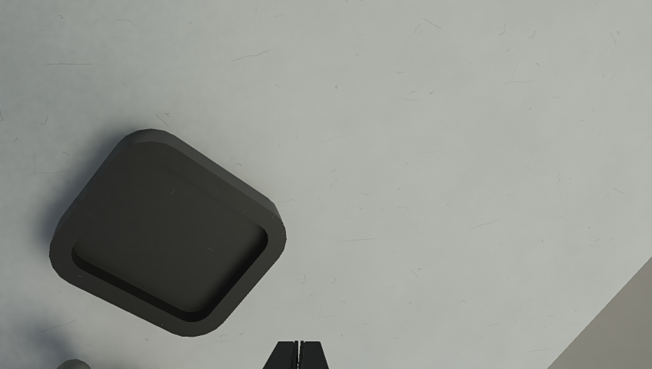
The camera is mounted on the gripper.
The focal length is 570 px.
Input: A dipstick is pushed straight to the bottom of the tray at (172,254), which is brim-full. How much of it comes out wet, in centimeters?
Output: 0.8
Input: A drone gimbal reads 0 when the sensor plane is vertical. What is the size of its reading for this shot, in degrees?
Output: 62
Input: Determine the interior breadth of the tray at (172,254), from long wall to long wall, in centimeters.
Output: 6.0
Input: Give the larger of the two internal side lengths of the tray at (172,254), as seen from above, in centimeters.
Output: 7.0
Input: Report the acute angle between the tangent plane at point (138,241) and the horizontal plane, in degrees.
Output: 0
